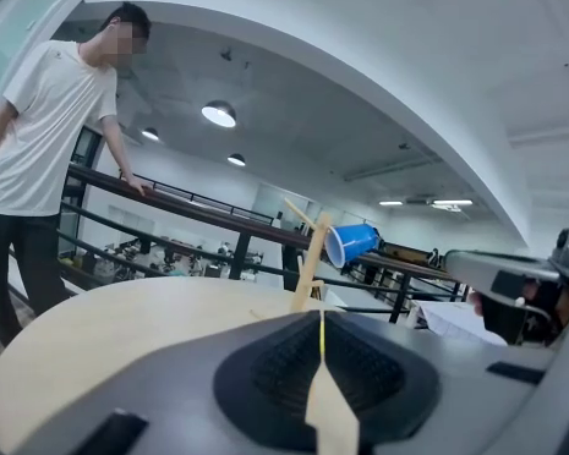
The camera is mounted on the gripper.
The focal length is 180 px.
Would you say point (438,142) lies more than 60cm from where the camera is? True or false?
True

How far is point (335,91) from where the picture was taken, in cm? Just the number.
264

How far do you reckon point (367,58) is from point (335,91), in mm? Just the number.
2080

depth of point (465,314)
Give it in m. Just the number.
0.87

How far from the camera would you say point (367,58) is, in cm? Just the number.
93

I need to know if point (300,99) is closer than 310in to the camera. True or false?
True

